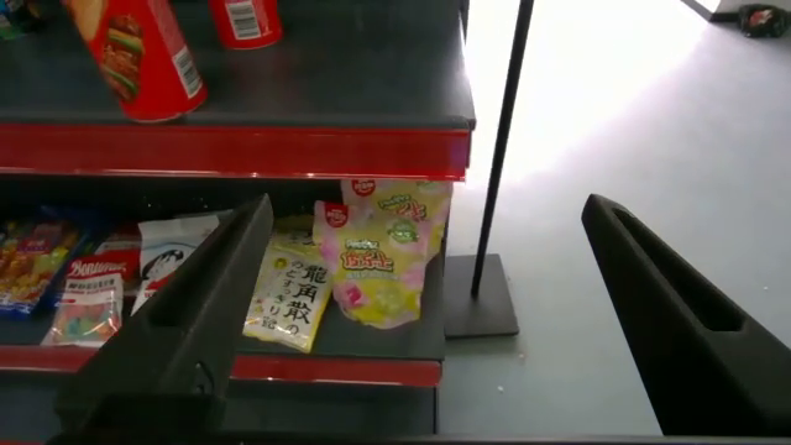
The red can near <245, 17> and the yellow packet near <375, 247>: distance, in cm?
Taking depth into account, the red can near <245, 17> and the yellow packet near <375, 247> are 30.9 cm apart.
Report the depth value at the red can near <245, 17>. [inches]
The red can near <245, 17> has a depth from the camera of 15.5 in.
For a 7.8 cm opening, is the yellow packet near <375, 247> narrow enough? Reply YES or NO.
NO
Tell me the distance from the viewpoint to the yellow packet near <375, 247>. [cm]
From the viewpoint of this photo, the yellow packet near <375, 247> is 55.9 cm away.
